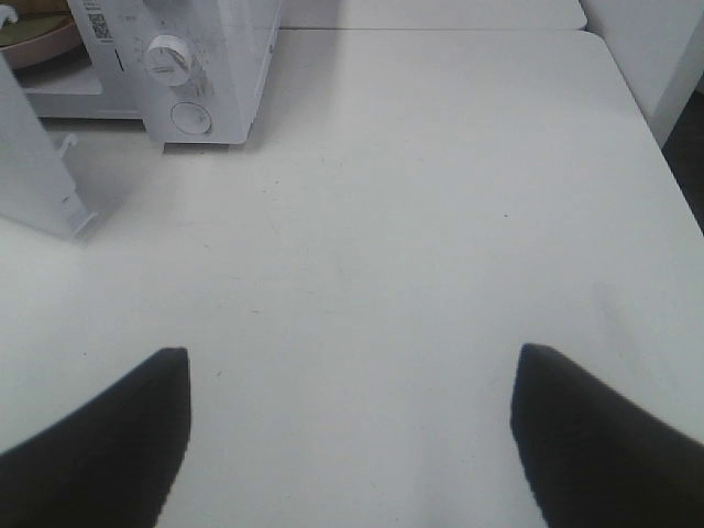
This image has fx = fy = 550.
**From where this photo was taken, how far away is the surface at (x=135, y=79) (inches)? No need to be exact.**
It's about 19 in away.

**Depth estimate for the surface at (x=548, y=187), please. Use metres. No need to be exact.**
0.51 m or so.

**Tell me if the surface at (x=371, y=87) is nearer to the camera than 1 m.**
Yes.

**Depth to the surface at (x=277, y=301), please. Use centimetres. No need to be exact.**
Roughly 43 cm from the viewpoint.

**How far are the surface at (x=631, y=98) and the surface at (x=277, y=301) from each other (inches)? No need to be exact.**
About 18 in, straight-line.

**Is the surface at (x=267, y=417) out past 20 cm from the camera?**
Yes.

